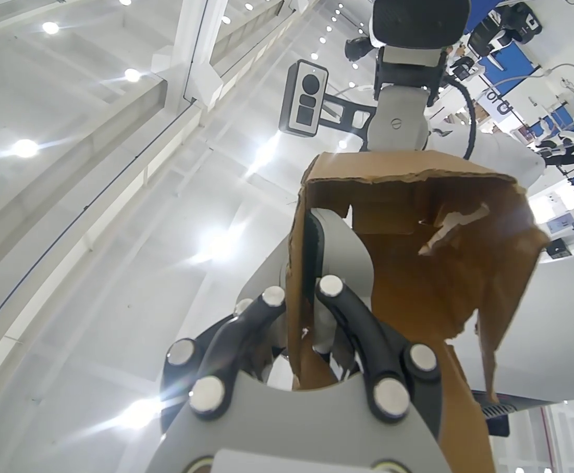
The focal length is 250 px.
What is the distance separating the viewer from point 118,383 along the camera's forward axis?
290.8 centimetres

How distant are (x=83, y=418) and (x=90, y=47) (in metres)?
4.779

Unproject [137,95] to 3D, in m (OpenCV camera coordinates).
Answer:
(-2.141, -2.041, 3.449)

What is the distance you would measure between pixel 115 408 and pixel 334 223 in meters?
3.912

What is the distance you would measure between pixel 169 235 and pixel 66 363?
1892mm

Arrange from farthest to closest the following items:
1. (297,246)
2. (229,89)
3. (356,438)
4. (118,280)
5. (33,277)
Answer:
1. (229,89)
2. (118,280)
3. (33,277)
4. (297,246)
5. (356,438)

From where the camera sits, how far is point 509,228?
0.362ft

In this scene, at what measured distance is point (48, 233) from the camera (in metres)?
2.819

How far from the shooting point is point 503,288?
0.382 ft

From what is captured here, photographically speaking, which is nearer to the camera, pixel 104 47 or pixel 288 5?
pixel 104 47

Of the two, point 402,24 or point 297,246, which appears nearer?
point 297,246

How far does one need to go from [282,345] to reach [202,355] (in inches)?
1.14

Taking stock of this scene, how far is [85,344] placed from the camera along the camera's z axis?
2.892 metres

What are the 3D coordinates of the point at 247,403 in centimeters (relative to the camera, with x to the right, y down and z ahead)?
(-0.9, 3.9, 5.9)

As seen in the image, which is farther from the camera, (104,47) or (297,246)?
(104,47)

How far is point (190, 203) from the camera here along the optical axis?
3821mm

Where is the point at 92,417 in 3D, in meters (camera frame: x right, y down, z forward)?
(-2.182, 2.034, 2.719)

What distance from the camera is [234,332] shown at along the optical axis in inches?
3.06

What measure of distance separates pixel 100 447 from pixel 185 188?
337.6 cm

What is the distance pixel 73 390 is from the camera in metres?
2.721

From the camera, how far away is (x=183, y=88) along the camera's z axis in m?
3.854

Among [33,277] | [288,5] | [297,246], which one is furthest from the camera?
[288,5]

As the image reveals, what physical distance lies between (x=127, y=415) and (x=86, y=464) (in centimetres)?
61.2
